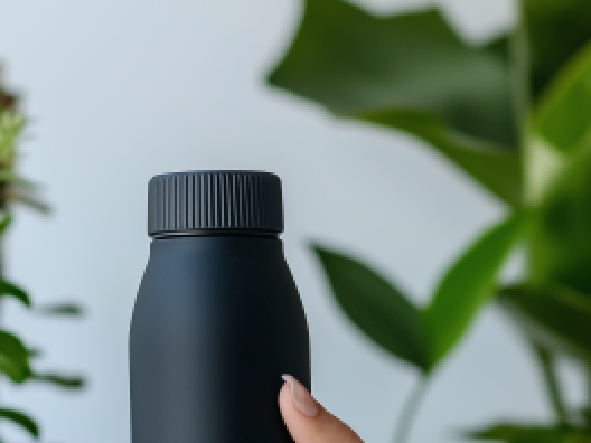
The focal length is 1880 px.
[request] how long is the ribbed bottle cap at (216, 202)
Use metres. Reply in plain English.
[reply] It's about 0.049 metres long.
